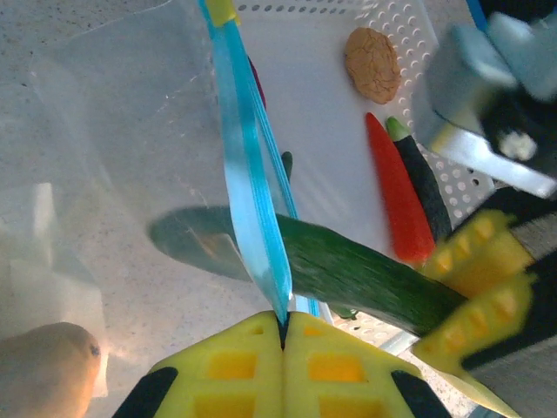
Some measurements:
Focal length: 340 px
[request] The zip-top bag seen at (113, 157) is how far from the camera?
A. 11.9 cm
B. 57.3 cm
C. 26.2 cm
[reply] C
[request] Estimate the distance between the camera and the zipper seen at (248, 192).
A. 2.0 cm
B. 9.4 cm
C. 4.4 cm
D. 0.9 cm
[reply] B
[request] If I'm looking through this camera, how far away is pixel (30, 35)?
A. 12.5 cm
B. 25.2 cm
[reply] B
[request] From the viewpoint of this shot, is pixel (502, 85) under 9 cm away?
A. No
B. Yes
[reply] B
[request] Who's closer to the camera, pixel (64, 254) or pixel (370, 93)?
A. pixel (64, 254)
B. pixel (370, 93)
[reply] A
